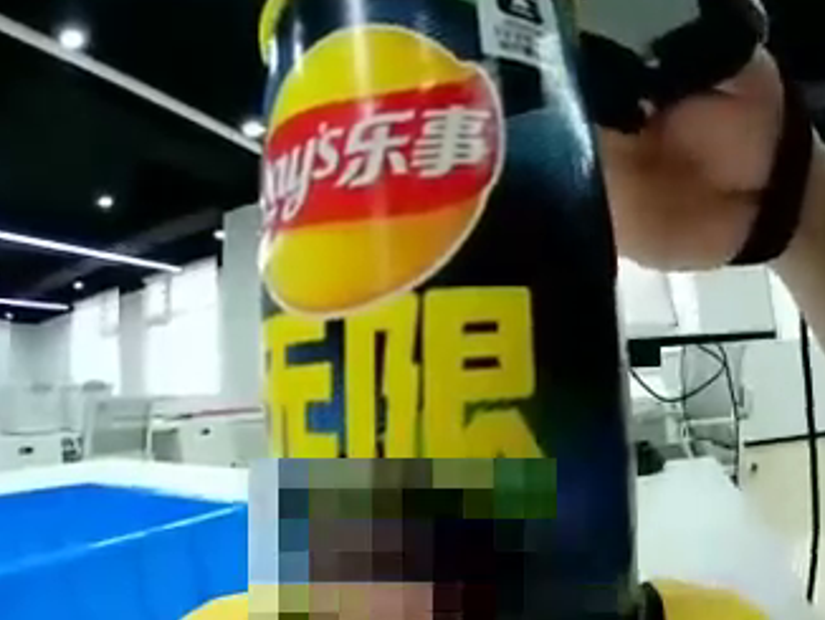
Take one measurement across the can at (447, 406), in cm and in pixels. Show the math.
True size ~ 5.1 cm
Opposite edges: (270, 421), (626, 391)
Size in the image = sqrt((626 - 270)**2 + (421 - 391)**2) = 357 px
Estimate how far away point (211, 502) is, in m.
0.252
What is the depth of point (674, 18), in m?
0.122
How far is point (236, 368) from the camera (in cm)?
438.9
